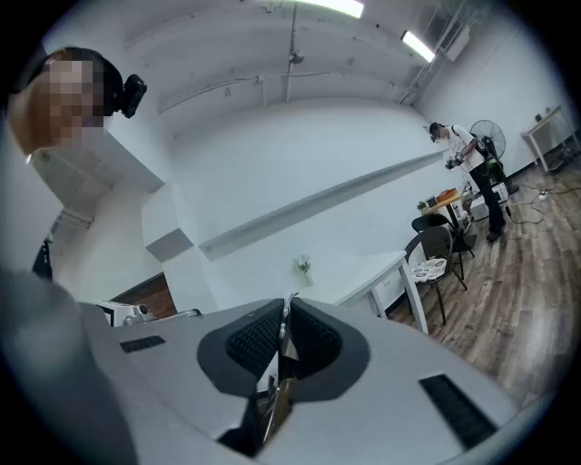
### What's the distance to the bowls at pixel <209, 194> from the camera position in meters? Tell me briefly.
I'd need a view that shows the bowls, and this one doesn't.

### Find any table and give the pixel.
<381, 273>

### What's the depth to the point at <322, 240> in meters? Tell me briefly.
Approximately 1.33m.

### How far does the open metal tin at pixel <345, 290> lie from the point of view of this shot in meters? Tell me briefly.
I can't find the open metal tin in this picture.

